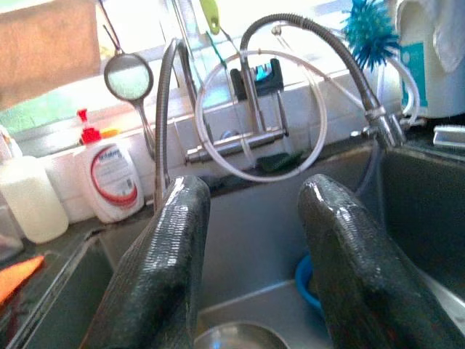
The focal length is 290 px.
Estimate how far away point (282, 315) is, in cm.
48.2
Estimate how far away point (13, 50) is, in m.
0.450
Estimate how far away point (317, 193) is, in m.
0.084
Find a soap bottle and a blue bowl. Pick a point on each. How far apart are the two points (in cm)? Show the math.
Soap bottle: at (109, 178), depth ≈ 46.8 cm
Blue bowl: at (304, 272), depth ≈ 51.0 cm
Gap across the image ≈ 36.8 cm
Depth gap = 51.0 - 46.8 = 4.2 cm
Total distance = sqrt(gap across the image^2 + depth gap^2) = sqrt(36.8^2 + 4.2^2) = 37.0 cm
